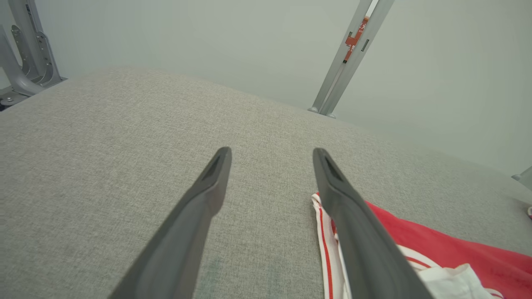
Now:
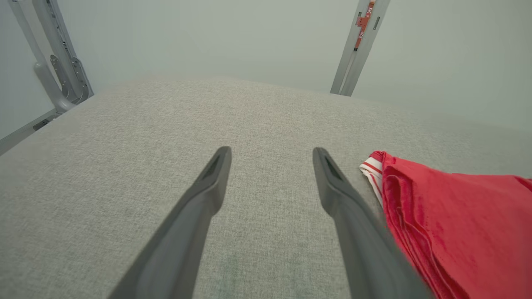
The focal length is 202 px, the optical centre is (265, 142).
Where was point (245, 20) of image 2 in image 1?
[235, 20]
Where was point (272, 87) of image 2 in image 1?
[253, 99]
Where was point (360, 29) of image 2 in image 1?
[349, 48]
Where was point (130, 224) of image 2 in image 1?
[68, 267]
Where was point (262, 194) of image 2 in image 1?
[227, 236]
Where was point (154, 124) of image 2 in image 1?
[114, 135]
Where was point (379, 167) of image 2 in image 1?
hidden
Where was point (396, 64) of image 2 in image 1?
[378, 87]
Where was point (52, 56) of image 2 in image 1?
[14, 27]
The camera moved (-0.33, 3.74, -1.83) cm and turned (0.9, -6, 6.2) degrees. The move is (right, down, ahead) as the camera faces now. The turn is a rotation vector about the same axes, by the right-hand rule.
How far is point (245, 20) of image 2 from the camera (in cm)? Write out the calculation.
Match in image 1: (235, 20)
Lens distortion: small
With the camera's turn undone = (235, 20) rotated by (-0.9, 6, -6.2) degrees = (244, 29)
Disparity in y = 29 − 20 = 9 px, too small to triangulate
Depth ≈ 62.5 cm
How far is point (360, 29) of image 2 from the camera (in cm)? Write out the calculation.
Match in image 1: (349, 48)
Lens distortion: small
With the camera's turn undone = (349, 48) rotated by (-0.9, 6, -6.2) degrees = (363, 37)
Disparity in y = 37 − 29 = 8 px, too small to triangulate
Depth ≈ 60.2 cm
